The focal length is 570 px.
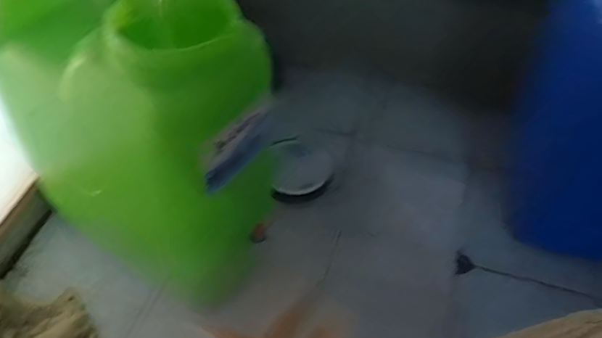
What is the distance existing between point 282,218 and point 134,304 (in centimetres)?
23.3

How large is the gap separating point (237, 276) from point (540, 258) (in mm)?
431

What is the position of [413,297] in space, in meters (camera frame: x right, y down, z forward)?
(0.162, 0.185, 0.822)

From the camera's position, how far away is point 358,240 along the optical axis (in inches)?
33.19

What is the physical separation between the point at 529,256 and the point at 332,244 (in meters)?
0.28

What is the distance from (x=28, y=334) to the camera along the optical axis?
69.5cm

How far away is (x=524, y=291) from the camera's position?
0.80 m

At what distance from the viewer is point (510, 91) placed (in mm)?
987

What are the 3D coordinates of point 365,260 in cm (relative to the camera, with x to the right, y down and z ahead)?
(9.5, 13.4, 83.6)

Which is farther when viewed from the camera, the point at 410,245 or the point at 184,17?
the point at 410,245

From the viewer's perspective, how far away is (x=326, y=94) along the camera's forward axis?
1.18 meters

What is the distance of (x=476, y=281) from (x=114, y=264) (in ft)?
1.67

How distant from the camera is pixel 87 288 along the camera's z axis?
29.98 inches

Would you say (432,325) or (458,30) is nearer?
(432,325)

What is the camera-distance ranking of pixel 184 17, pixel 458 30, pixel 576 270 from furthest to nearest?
pixel 458 30
pixel 576 270
pixel 184 17

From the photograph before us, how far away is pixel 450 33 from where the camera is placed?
0.94m

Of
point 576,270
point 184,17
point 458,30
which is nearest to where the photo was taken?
point 184,17

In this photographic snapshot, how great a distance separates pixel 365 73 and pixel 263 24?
217mm

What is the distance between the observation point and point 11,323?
0.70 metres

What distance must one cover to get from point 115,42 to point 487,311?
615 millimetres

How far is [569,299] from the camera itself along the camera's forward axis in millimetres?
787

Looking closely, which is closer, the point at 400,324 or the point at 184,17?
the point at 184,17

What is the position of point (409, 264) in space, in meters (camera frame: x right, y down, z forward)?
(0.159, 0.140, 0.834)
